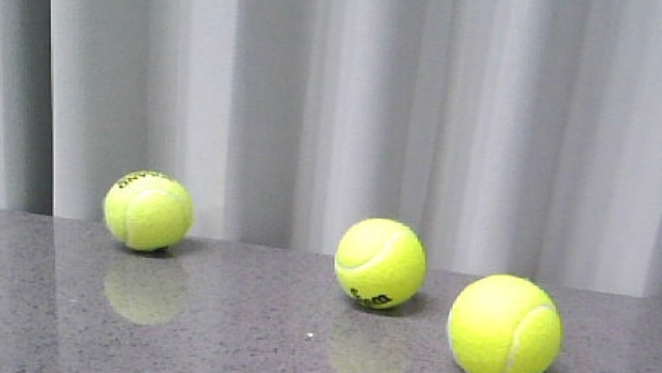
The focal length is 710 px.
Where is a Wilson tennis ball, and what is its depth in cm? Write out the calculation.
Position in the image: (380, 252)
Opposite edges: (335, 263), (425, 263)
Span in the image = 425 − 335 = 90 px
Real span ≈ 6.7 cm
Distance from the camera = focal length × real span ÷ span in the image = 710 × 6.7 ÷ 90 = 52.9 cm
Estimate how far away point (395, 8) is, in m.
0.605
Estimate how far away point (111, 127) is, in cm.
66.2
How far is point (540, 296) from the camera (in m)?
0.418
